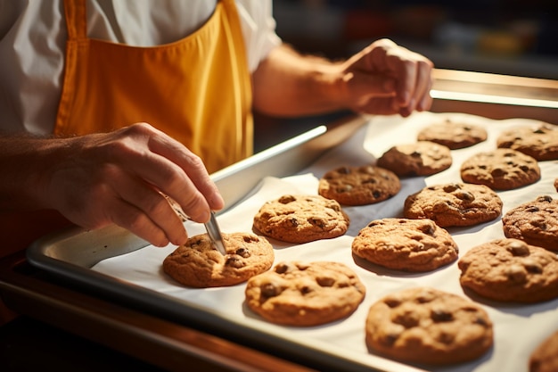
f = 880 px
From where the picture was taken, pixel (145, 143) is about 625 mm away.
Pixel (279, 229) sits deeper in the scene than the golden brown cookie seen at (428, 327), by 147 mm.
In this image, the depth of pixel (124, 63) is roughly 804 mm.
The z-distance from the camera to pixel (347, 180) is 828 mm.
